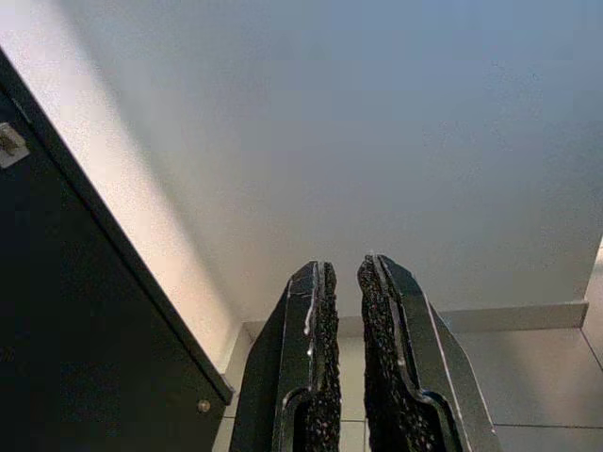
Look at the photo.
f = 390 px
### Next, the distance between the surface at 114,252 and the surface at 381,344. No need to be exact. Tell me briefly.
roughly 748 millimeters

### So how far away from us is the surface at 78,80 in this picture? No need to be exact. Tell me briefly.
Around 688 millimeters.

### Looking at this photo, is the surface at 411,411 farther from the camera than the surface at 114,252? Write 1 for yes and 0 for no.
0

